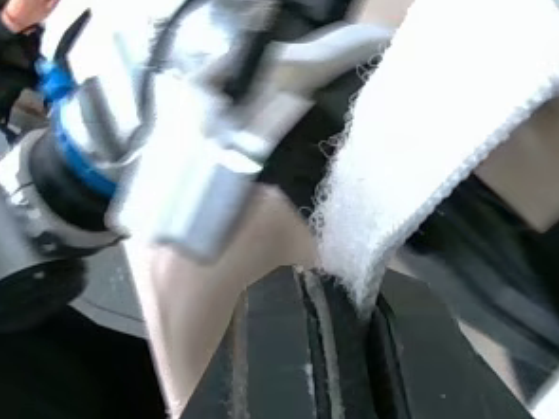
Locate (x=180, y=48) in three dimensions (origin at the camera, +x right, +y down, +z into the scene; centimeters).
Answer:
(-3.1, -5.0, 23.3)

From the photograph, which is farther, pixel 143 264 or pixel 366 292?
pixel 143 264

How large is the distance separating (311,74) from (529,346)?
0.09 metres

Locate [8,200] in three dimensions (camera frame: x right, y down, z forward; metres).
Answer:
(-0.121, -0.004, 0.331)

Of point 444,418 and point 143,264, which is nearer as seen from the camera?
point 444,418

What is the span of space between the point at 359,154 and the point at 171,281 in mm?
330

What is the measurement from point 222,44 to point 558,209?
0.12 metres

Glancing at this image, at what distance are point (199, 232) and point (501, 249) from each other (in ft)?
0.25

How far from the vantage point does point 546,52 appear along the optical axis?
0.211ft

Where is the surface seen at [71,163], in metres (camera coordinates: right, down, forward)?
(-0.088, -0.019, 0.314)

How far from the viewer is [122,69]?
27.8 cm

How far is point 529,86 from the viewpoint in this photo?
66 mm

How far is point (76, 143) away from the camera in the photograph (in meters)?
0.31

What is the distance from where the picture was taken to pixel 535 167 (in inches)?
10.20

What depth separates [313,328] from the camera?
0.239 ft

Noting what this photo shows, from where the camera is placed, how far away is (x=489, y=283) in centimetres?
18.5

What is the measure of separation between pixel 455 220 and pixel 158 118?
0.08m

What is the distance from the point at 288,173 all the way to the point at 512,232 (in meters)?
0.06

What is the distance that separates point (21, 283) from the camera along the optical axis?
342 millimetres

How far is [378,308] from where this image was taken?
0.08m
